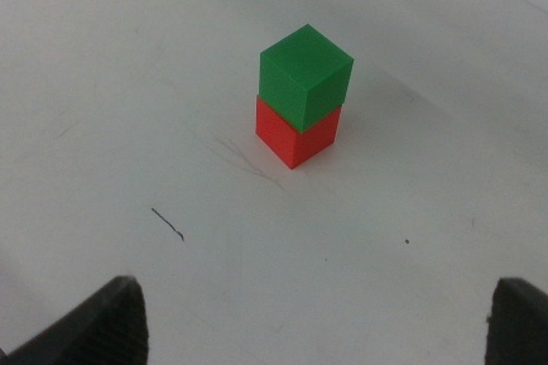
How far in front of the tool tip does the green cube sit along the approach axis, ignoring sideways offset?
around 0.308 metres
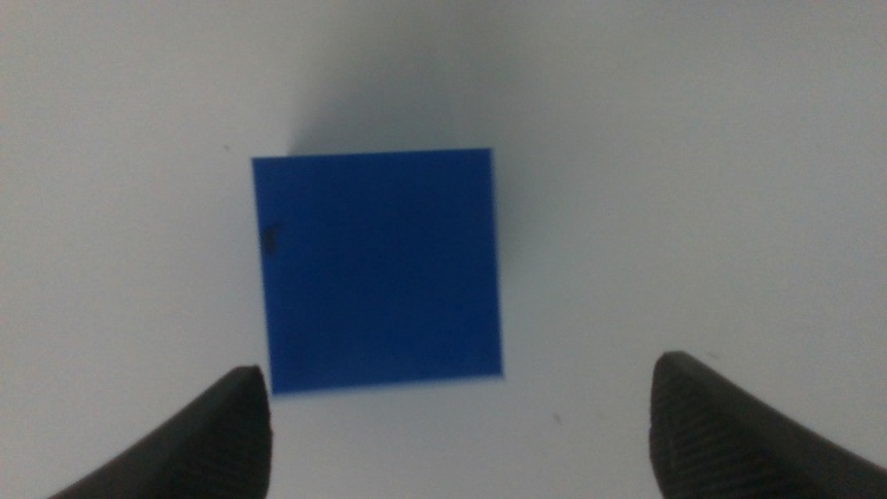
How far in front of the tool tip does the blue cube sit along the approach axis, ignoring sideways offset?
around 0.029 metres
